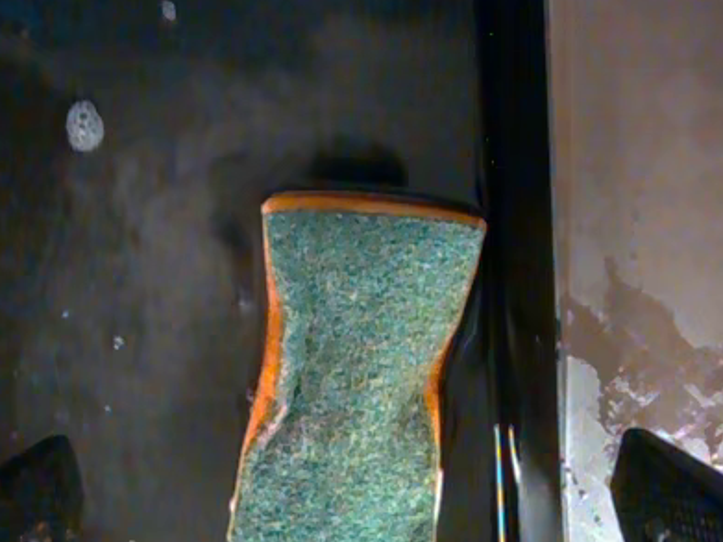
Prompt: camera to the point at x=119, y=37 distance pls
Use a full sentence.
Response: The range from the camera to the point at x=119, y=37 is 15.9 cm.

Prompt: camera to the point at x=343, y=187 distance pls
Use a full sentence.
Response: The range from the camera to the point at x=343, y=187 is 16.6 cm.

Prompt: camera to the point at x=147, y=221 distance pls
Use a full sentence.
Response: The range from the camera to the point at x=147, y=221 is 16.7 cm.

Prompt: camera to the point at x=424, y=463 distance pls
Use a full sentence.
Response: The range from the camera to the point at x=424, y=463 is 15.2 cm.

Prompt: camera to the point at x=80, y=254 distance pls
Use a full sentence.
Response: The range from the camera to the point at x=80, y=254 is 16.9 cm.

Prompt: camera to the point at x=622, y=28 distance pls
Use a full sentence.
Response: The range from the camera to the point at x=622, y=28 is 16.1 cm.

